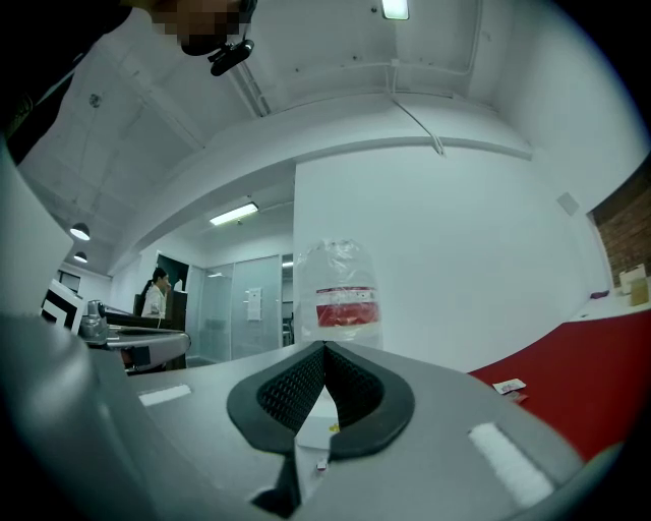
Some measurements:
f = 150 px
In this image, the depth of the bottle located at 345,295 is roughly 37.8 cm.
The spot at pixel 446,298 sits 55.5 cm from the camera.
The estimated depth of the spot at pixel 225,347 from the camera is 262.5 cm.
